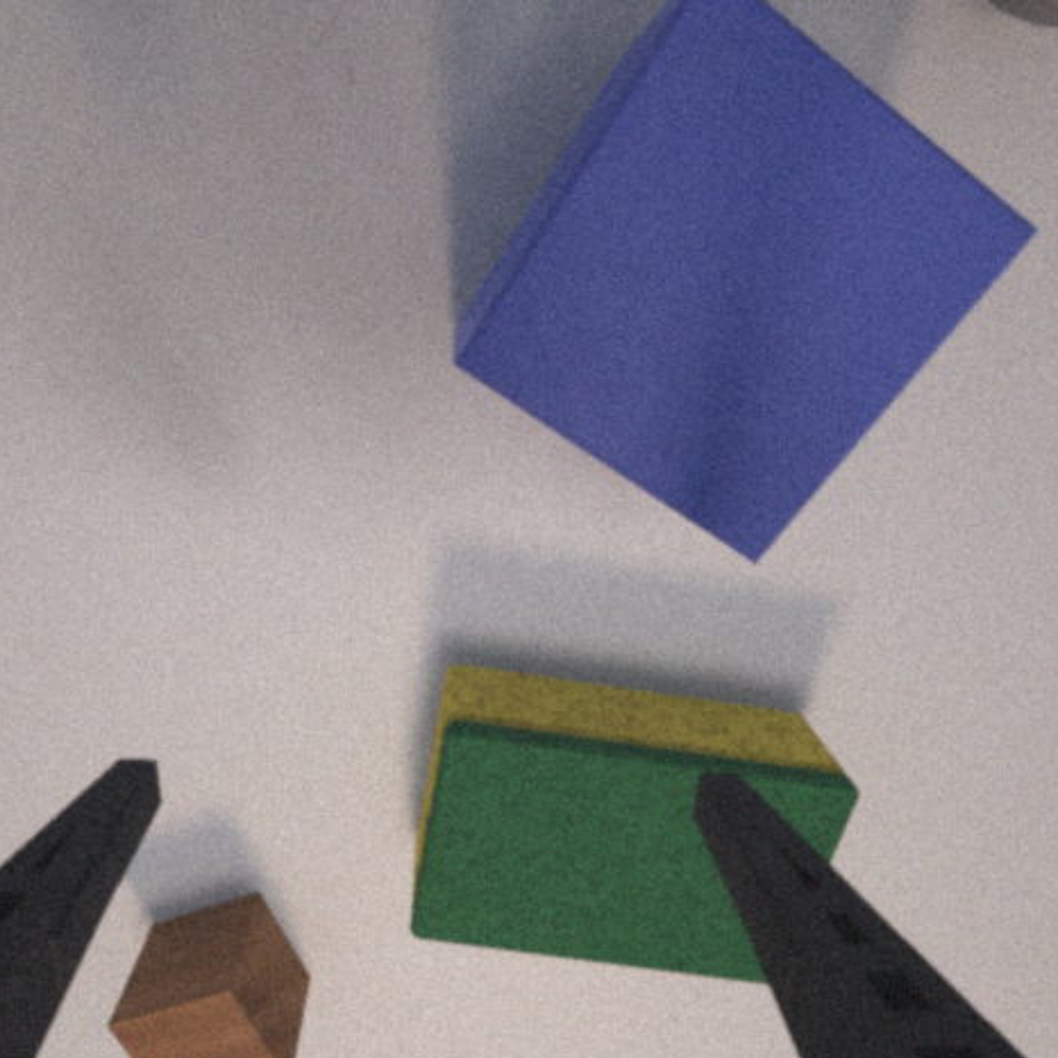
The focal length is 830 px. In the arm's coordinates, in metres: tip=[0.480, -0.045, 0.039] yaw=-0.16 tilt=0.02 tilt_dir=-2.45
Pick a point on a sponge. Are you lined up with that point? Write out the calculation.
Sponge: pixel (602, 820)
Where the gripper would land: (437, 572)
Gap right in the picture: about 0.037 m
Gap up in the picture: about -0.044 m
Picture right, in the arm's axes = (cos(yaw), sin(yaw)) = (cos(-0.16), sin(-0.16)) = (0.987, -0.159)
Picture up, in the arm's axes = (-sin(yaw), cos(yaw)) = (0.159, 0.987)
Move = gap right * picture right + gap up * picture up = 0.037 * (0.987, -0.159) + (-0.044) * (0.159, 0.987) = (0.030, -0.049) m
Target = tip + move = (0.480, -0.045) + (0.030, -0.049) = (0.510, -0.094) m
Distance to move = sqrt(0.030^2 + (-0.049)^2) = 0.057 m
Lined up (within 0.02 m)? 0.057 >= 0.02, so no
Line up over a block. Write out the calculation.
Block: pixel (734, 271)
Where the gripper would land: (437, 572)
Gap right in the picture: about 0.040 m
Gap up in the picture: about 0.065 m
Picture right, in the arm's axes = (cos(yaw), sin(yaw)) = (cos(-0.16), sin(-0.16)) = (0.987, -0.159)
Picture up, in the arm's axes = (-sin(yaw), cos(yaw)) = (0.159, 0.987)
Move = gap right * picture right + gap up * picture up = 0.040 * (0.987, -0.159) + 0.065 * (0.159, 0.987) = (0.050, 0.058) m
Target = tip + move = (0.480, -0.045) + (0.050, 0.058) = (0.530, 0.013) m
Distance to move = sqrt(0.050^2 + 0.058^2) = 0.077 m
Already lined up (within 0.02 m)? 0.077 >= 0.02, so no
